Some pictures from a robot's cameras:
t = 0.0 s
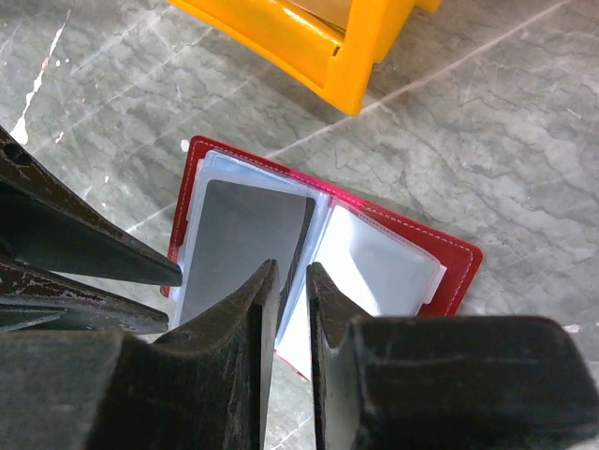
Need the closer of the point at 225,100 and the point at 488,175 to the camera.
The point at 488,175.
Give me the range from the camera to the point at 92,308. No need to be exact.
13 cm.
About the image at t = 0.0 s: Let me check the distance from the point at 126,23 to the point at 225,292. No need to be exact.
17 cm.
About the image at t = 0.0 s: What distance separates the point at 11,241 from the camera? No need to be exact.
15 cm.
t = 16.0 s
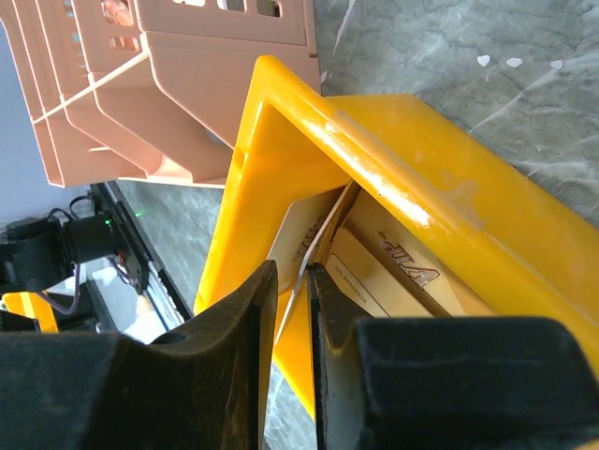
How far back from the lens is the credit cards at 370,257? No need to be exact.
18 cm.
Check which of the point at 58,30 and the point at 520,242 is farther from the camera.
The point at 58,30.
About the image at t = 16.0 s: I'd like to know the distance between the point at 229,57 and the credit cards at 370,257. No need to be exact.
11 cm.
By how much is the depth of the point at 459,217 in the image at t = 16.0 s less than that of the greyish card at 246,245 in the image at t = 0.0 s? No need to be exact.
10 cm.
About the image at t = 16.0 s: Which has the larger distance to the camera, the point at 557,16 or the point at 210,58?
The point at 210,58.
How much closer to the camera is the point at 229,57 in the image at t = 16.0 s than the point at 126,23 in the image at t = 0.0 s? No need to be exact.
6 cm.
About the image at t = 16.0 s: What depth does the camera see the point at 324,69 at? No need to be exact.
19 cm.
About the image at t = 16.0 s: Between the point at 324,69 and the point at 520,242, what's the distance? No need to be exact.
14 cm.
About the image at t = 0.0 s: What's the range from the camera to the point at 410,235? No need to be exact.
18 cm.
